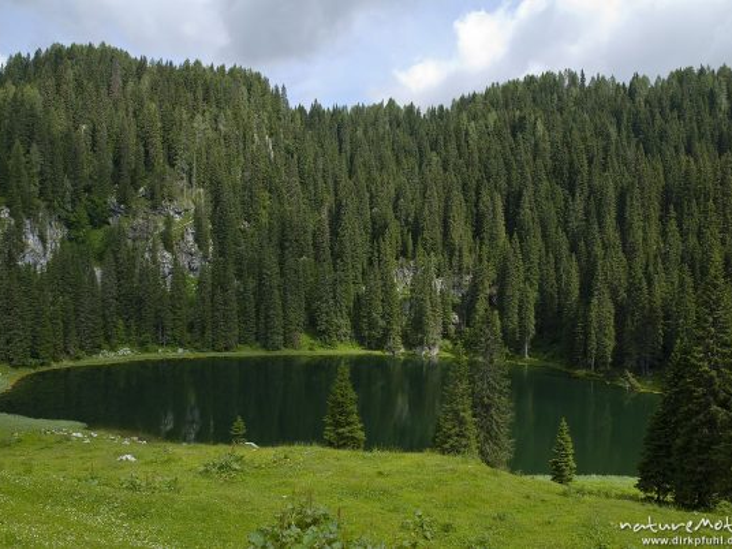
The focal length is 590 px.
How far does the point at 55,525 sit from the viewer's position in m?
19.5

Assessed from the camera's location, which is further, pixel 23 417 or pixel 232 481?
pixel 23 417

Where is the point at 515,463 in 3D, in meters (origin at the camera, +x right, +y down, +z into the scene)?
(16.56, 21.01, 65.79)

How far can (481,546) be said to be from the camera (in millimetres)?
23377

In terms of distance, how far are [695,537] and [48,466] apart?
41.1 m

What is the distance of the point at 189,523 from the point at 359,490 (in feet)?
34.5

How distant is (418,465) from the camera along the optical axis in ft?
126

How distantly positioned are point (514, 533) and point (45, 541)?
62.0ft

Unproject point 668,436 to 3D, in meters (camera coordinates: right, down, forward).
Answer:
(22.09, 11.85, 43.59)

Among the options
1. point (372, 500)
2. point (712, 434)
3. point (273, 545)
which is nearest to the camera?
point (273, 545)

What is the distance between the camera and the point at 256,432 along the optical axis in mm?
73652

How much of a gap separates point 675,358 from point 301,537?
144ft

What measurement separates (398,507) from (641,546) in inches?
438

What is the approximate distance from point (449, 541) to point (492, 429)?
34166mm

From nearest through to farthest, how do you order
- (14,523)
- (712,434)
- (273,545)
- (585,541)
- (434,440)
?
(273,545) → (14,523) → (585,541) → (712,434) → (434,440)

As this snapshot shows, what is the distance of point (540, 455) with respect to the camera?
69.7 meters

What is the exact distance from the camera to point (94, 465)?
43.2m

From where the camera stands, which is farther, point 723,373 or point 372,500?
point 723,373

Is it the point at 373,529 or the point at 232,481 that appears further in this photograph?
the point at 232,481

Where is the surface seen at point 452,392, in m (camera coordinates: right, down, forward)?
(7.56, 10.35, 51.73)

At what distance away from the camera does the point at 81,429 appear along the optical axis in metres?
71.1

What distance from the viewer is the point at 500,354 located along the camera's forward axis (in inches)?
2444

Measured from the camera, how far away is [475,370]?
60.2m
